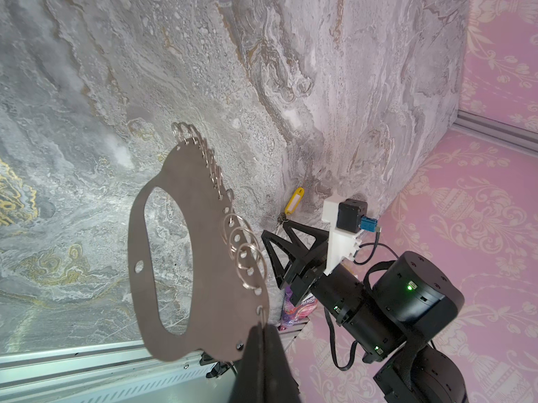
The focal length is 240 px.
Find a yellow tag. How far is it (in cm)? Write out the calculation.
Pixel: (296, 197)
Edges: (286, 214), (302, 187)
Span in the image = sqrt((302 - 286)**2 + (214 - 187)**2) = 31 px
True span ~ 4.9 cm
Distance from the camera = focal length * true span / span in the image = 240 * 4.9 / 31 = 37.9 cm
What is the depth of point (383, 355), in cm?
26.7
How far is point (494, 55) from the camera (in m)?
0.48
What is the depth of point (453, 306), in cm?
22.8
